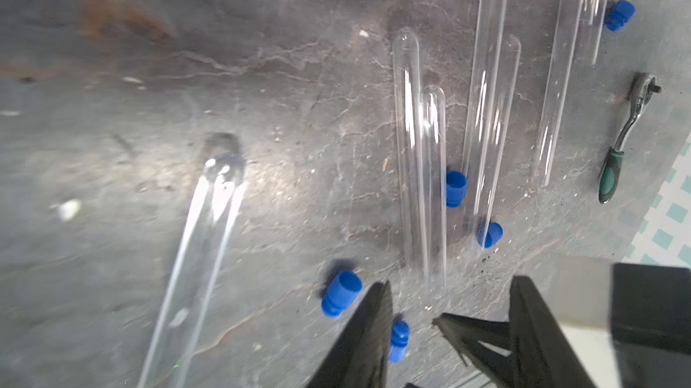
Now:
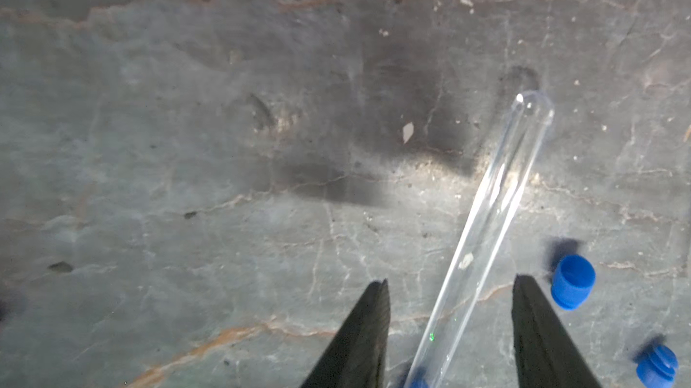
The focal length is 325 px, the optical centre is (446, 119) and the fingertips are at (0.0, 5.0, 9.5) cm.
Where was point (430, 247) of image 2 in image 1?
[127, 318]
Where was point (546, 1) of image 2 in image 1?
[230, 77]
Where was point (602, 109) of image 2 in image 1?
[307, 157]
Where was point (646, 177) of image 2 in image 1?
[358, 201]
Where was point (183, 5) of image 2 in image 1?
out of view
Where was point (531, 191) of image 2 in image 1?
[248, 235]
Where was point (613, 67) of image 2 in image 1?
[310, 124]
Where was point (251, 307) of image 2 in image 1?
out of view
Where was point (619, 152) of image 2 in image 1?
[330, 187]
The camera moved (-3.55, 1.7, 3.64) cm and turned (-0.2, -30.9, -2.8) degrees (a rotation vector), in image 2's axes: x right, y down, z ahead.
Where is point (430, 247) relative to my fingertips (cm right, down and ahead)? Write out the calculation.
In image 1: (127, 318)
Lens distortion: small
Without the rotation = (127, 318) rotated by (0.2, 30.9, 2.8) degrees = (362, 255)
Shift in x = 362 - 430 = -68 px
Pixels from centre = 362 - 446 = -84 px
Depth = (focal length * move right - pixels from centre * move ahead) / shift = (325 * (-3.55) - (-84) * 3.64) / (-68) = (-1153.75 - (-305.76)) / (-68) = -847.99 / (-68) = 12.5 cm
Right of the camera: about -0.6 cm
Down from the camera: about 4.6 cm
Offset = (right, down, depth) - fingertips = (-0.6, 4.6, 12.5) - (0.0, 5.0, 9.5) = (-0.6, -0.4, 3.0) cm
If I closed now, would that point be between the fingertips? no
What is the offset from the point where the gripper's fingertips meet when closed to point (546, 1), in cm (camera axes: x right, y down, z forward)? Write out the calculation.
In image 1: (230, 77)
Lens distortion: small
Without the rotation = (230, 77) rotated by (0.2, 30.9, 2.8) degrees = (432, 78)
Shift in x = 432 - 546 = -114 px
Pixels from centre = 432 - 446 = -14 px
Depth = (focal length * move right - pixels from centre * move ahead) / shift = (325 * (-3.55) - (-14) * 3.64) / (-114) = (-1153.75 - (-50.96)) / (-114) = -1102.79 / (-114) = 9.7 cm
Right of the camera: about 3.0 cm
Down from the camera: about -3.3 cm
Offset = (right, down, depth) - fingertips = (3.0, -3.3, 9.7) - (0.0, 5.0, 9.5) = (3.0, -8.3, 0.2) cm
If I closed now, would that point be between the fingertips? no
